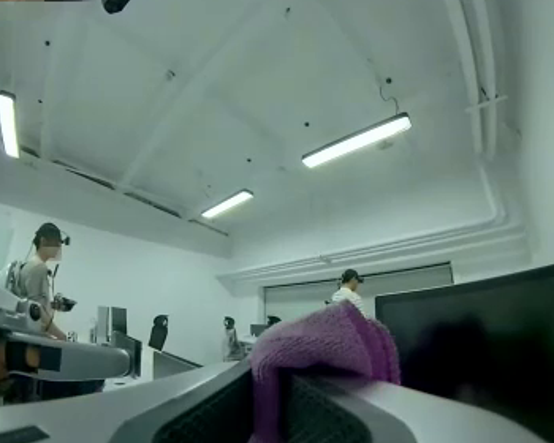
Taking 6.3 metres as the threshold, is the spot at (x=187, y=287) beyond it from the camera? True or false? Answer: False
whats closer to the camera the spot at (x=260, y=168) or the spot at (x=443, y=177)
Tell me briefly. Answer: That would be the spot at (x=443, y=177).
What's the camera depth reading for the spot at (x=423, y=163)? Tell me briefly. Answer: Close to 3.24 metres.
